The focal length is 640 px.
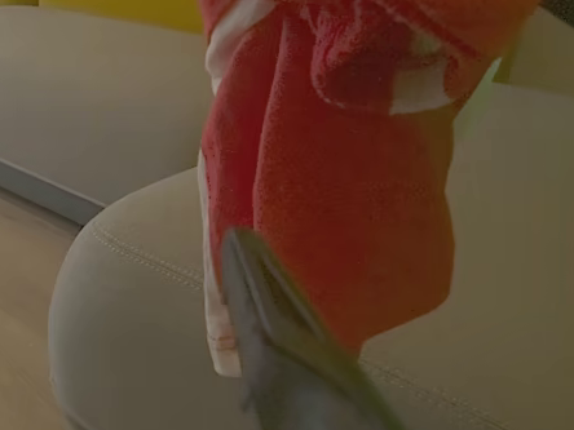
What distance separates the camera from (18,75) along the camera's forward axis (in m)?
1.19

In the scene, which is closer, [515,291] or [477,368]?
[477,368]

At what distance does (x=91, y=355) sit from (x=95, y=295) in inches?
2.79

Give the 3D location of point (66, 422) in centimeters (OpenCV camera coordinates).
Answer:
(-29.3, 28.3, 82.3)

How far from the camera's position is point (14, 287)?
41.69 inches

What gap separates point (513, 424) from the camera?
485 millimetres

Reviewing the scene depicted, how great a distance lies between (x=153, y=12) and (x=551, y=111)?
39.33 inches

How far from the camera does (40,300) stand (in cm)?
103.7

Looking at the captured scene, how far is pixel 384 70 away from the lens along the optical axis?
197mm

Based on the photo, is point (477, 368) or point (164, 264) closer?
point (477, 368)

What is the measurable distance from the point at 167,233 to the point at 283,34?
16.65 inches

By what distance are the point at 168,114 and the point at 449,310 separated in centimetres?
64.8

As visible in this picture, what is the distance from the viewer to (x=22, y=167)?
4.131 feet

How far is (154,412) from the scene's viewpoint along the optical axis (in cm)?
61.7

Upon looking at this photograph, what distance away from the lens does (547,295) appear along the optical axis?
58.6cm

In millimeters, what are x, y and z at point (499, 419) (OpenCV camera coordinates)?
(138, 138, 488)

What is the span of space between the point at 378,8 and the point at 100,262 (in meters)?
0.49

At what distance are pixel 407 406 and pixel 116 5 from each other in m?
1.53

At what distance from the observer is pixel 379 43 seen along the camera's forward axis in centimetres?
19.1

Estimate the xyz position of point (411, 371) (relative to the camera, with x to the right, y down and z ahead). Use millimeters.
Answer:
(86, 114, 508)
